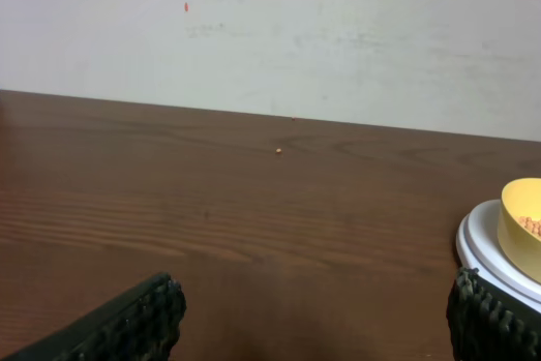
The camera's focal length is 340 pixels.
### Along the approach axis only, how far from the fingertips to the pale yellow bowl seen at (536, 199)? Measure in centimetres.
22.0 centimetres

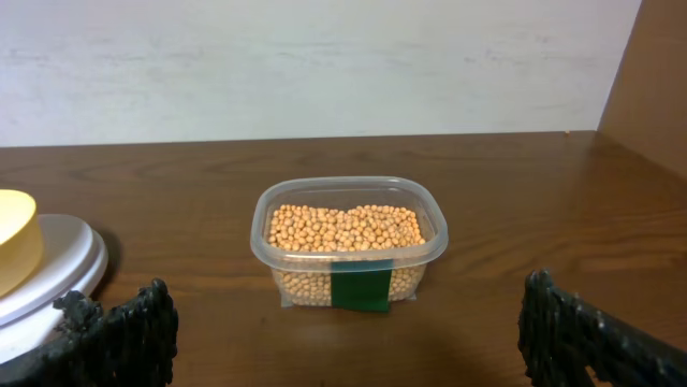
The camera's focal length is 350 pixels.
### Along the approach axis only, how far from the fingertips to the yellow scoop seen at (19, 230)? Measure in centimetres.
14.7 centimetres

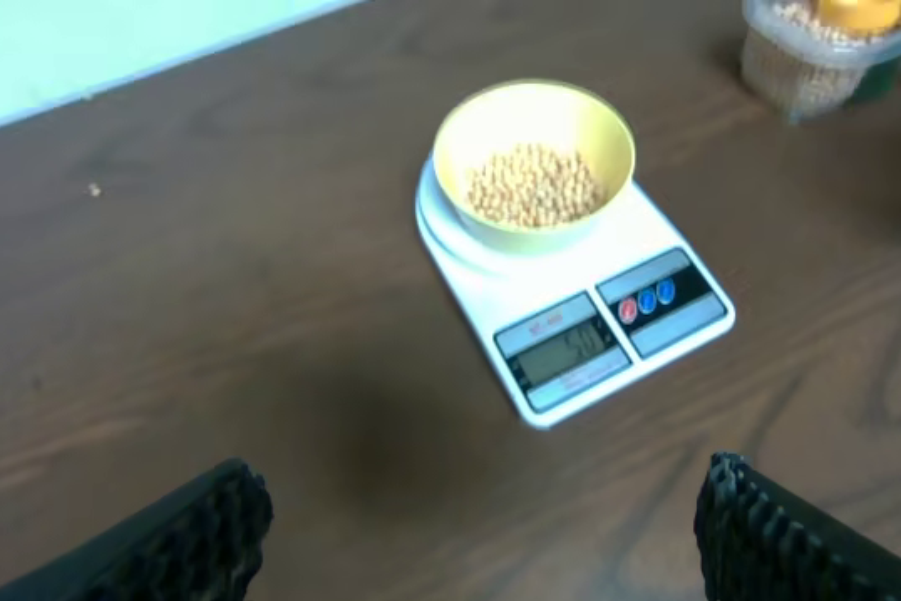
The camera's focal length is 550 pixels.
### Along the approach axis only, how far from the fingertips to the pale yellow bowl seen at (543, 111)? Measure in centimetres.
30.9 centimetres

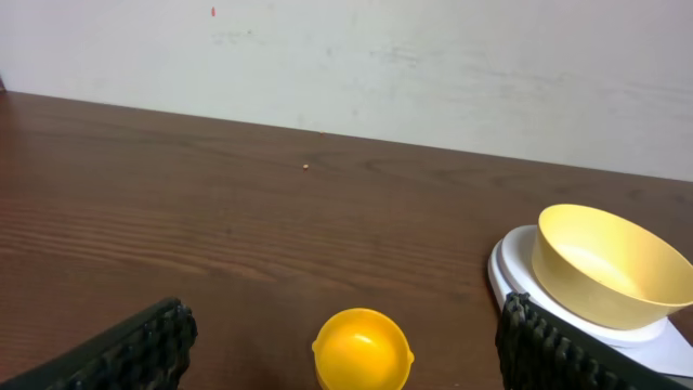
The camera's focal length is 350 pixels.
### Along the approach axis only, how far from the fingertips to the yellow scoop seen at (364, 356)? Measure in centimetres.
10.8 centimetres

